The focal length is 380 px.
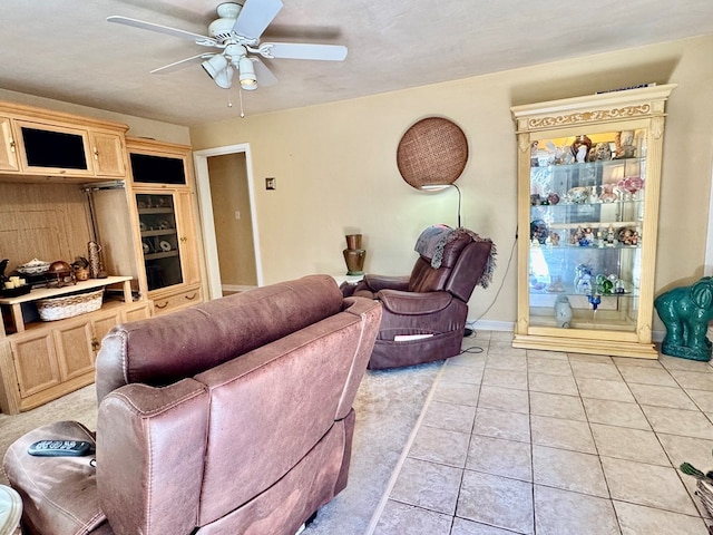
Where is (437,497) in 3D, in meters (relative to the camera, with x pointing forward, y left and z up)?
(1.65, -0.35, -1.00)

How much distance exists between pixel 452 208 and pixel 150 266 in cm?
307

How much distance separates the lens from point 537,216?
3.25 metres

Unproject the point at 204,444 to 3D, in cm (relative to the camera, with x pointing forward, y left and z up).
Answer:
(82, 33, -38)

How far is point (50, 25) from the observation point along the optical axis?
2119mm

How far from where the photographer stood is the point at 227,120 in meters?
4.54

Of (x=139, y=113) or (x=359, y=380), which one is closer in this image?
(x=359, y=380)

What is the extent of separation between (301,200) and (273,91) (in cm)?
118

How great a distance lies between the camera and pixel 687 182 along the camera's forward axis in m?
2.91

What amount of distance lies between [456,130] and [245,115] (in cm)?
238

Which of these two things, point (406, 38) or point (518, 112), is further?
point (518, 112)

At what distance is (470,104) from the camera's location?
11.3 feet

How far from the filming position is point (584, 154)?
303 centimetres

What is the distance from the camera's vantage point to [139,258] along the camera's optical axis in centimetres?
350

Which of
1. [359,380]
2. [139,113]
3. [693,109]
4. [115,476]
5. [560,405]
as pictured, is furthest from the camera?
[139,113]

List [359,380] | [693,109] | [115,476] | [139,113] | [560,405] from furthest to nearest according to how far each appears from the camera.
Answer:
[139,113]
[693,109]
[560,405]
[359,380]
[115,476]

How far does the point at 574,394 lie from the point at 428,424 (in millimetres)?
1005

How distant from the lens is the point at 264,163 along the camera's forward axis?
4.42 metres

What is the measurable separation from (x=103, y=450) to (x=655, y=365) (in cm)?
335

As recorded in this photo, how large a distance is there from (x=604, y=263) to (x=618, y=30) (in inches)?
68.2

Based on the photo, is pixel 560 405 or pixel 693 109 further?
pixel 693 109

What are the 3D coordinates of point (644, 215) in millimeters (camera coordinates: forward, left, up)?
(2846, -2161, 389)

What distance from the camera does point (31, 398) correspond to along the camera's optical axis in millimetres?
2656
